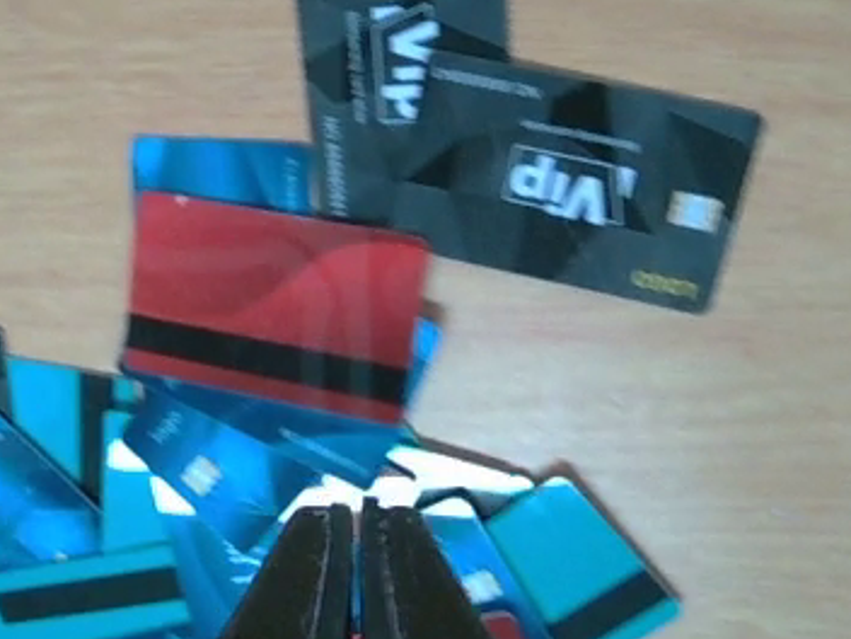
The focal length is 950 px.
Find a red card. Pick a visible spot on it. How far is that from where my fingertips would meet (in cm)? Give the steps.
Where the fingertips would meet: at (354, 555), depth ≈ 9.5 cm
Red card: at (288, 308), depth ≈ 26.9 cm
Ahead = object depth - fingertip depth = 26.9 - 9.5 = 17.4 cm
Right of the fingertips ≈ -1.7 cm
Down from the fingertips ≈ -0.8 cm
Distance = √(ahead² + right² + down²) = √(17.4² + (-1.7)² + (-0.8)²) = 17.5 cm
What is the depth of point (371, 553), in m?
0.082
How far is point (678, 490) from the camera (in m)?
0.260
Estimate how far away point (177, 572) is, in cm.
29.8
